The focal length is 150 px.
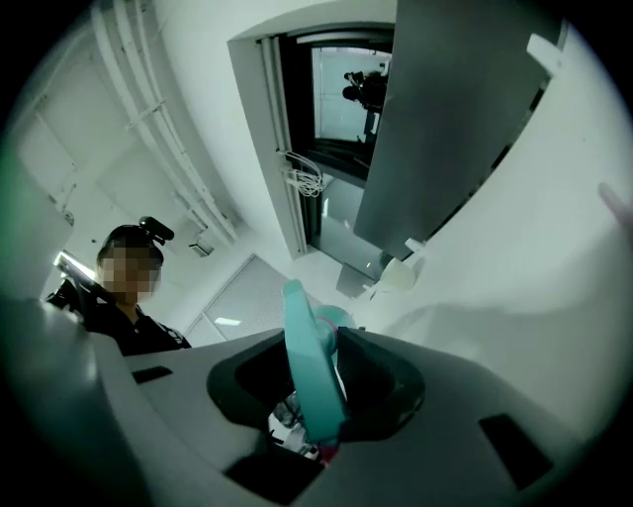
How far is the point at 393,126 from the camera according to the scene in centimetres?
22.4

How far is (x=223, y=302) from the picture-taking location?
182.9 cm

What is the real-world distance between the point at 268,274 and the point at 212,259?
100.4 cm

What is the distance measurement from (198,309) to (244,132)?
224.1 cm

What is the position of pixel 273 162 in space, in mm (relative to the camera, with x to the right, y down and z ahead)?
(-319, -656, 942)

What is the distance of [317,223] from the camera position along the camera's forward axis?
1932 mm

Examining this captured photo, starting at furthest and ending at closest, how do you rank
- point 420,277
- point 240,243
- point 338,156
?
point 240,243 > point 338,156 > point 420,277

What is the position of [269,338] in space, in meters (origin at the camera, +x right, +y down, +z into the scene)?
(-0.028, 0.048, 0.078)

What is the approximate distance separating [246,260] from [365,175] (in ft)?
6.398

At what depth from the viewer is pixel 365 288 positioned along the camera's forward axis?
1.092 m

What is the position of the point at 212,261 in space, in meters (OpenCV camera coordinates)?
(-1.674, 0.105, 2.072)

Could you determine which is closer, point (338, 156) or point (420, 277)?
point (420, 277)

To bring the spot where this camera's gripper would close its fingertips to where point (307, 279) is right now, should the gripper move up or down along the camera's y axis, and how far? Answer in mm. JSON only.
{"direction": "down", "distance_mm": 280}

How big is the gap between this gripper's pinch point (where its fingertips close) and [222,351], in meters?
0.064

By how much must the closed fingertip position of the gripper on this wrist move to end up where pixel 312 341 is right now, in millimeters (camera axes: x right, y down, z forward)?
(4, -8, -34)

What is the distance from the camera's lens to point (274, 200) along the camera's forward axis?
1.190 metres

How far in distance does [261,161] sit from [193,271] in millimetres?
2147

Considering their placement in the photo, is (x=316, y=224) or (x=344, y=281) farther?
(x=316, y=224)

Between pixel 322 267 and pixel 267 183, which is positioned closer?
pixel 267 183

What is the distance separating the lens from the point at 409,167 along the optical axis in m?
0.276

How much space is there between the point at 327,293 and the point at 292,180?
4.654 feet

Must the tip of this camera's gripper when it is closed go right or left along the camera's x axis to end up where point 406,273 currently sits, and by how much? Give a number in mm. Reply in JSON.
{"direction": "right", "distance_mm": 247}

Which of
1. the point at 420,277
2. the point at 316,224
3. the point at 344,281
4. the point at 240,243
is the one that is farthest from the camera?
the point at 240,243

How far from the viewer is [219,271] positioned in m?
2.006

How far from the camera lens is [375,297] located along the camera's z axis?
28.71 inches

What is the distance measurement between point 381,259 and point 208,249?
2.638 metres

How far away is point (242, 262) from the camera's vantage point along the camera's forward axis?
6.863ft
